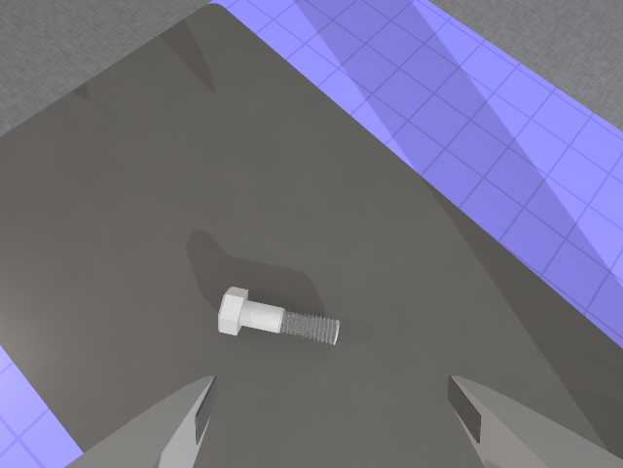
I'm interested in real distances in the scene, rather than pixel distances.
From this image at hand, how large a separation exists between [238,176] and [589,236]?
26.6cm

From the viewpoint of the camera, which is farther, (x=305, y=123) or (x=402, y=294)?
(x=305, y=123)

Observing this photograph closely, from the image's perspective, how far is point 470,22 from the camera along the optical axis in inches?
48.35

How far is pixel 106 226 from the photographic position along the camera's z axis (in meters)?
0.26

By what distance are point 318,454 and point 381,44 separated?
0.32 meters

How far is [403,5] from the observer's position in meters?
0.35

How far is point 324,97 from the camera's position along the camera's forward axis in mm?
310

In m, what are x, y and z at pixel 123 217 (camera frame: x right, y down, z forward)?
(-0.131, -0.011, 0.266)

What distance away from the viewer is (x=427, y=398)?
0.794 feet

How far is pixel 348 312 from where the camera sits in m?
0.26

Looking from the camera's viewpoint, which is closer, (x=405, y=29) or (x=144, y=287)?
(x=144, y=287)

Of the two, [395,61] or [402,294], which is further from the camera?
[395,61]

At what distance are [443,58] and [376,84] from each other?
6.8 cm

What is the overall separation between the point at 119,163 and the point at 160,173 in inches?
1.21

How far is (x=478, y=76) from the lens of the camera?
32.8 centimetres

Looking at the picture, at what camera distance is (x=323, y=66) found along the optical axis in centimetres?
32.0

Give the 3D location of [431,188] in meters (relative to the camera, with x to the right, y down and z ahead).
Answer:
(0.091, -0.034, 0.290)
